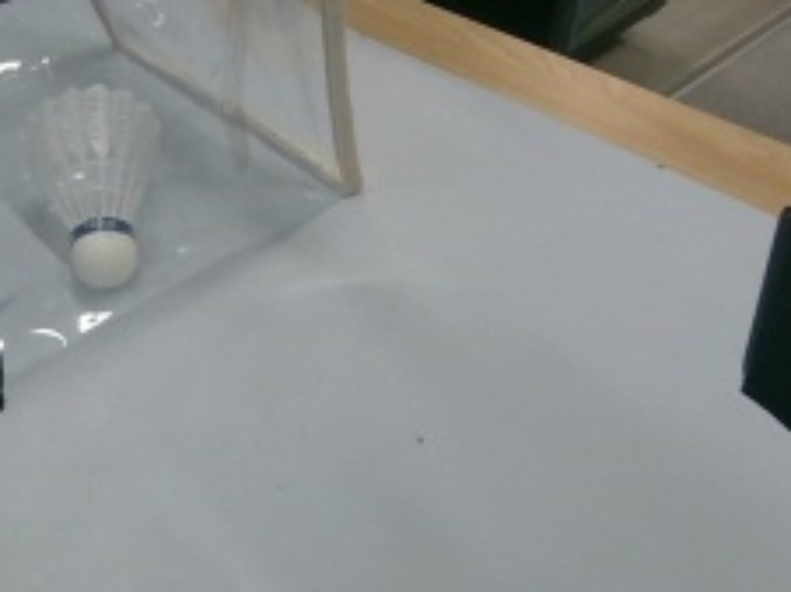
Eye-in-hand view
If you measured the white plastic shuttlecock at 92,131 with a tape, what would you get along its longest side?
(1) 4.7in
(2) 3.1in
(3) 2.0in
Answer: 2
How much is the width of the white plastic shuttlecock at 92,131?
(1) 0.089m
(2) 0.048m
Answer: 2
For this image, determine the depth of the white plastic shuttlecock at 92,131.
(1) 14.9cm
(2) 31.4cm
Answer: 2
